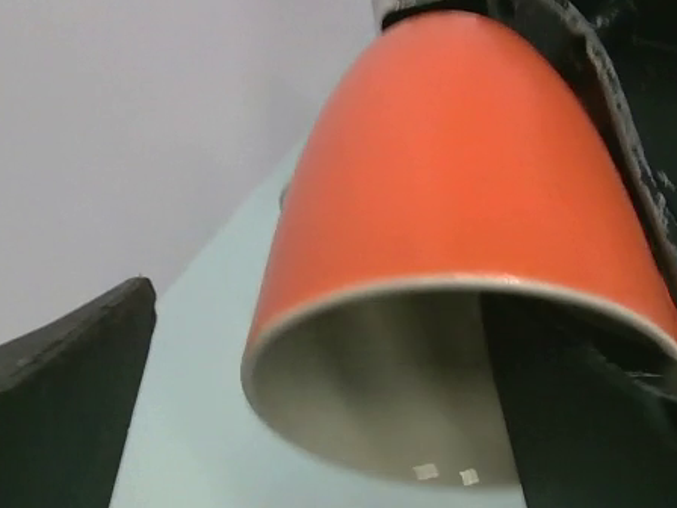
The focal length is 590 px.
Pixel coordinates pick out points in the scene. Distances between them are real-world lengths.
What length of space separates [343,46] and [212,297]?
33.2 centimetres

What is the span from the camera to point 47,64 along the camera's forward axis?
0.504 metres

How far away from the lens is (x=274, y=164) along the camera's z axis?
711 mm

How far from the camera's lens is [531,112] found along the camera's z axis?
0.124 metres

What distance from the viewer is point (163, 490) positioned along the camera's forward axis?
56.7 cm

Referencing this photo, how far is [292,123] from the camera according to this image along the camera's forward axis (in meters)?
0.699

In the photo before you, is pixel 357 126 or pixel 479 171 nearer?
pixel 479 171

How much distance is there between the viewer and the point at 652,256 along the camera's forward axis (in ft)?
0.399

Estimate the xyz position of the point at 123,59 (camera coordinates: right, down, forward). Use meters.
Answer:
(-0.204, -0.184, 0.543)

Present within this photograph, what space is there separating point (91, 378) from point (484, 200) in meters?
0.080

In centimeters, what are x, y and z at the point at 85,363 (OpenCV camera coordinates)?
(-4.6, 2.0, 10.8)

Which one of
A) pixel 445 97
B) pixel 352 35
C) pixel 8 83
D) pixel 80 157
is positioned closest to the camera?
pixel 445 97

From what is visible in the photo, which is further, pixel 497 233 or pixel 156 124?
pixel 156 124

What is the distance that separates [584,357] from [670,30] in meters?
0.109

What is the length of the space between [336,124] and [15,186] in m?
0.503

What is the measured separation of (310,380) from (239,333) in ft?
1.601

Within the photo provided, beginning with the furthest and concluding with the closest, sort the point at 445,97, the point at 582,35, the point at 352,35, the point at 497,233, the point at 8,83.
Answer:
the point at 352,35 → the point at 8,83 → the point at 582,35 → the point at 445,97 → the point at 497,233

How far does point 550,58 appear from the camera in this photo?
0.168 meters

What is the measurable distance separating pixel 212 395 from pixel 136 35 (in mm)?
356

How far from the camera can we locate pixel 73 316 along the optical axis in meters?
0.115

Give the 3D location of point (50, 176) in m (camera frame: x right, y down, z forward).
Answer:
(-0.276, -0.075, 0.554)

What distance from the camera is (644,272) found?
0.350 ft

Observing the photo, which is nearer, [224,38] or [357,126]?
[357,126]
